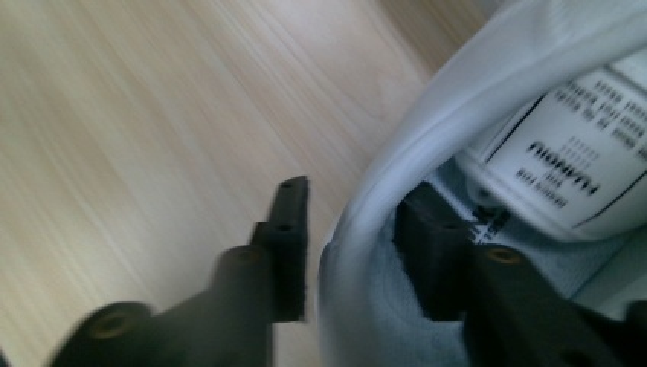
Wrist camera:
When the point at (112, 242) and the point at (470, 292) are compared by camera distance, the farther is the point at (112, 242).
The real-world distance between the point at (112, 242) and the point at (127, 308) is approximately 0.138 metres.
Measured point to point, the point at (470, 292) and the point at (392, 168) are 0.035 metres apart.
From where the picture was taken, the point at (511, 89) is about 0.080 metres away.
The estimated depth of the point at (383, 120) from the camera is 0.170 metres.
Weighing the point at (127, 308) against the point at (72, 282) for camera distance, the nearer is the point at (127, 308).
